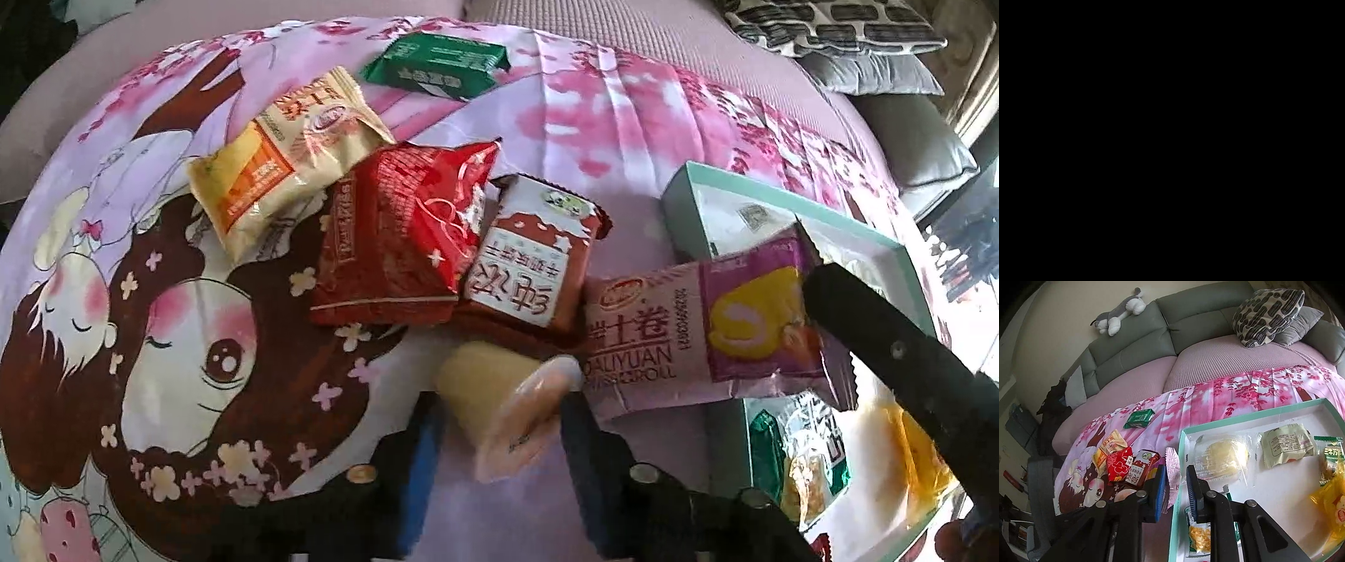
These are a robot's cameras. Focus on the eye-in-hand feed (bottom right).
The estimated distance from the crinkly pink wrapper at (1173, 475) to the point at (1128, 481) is 10.5 centimeters.
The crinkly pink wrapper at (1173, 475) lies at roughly 13.0 centimeters from the camera.
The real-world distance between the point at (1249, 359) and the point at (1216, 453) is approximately 35.4 centimeters.
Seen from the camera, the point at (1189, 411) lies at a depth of 27.3 centimeters.
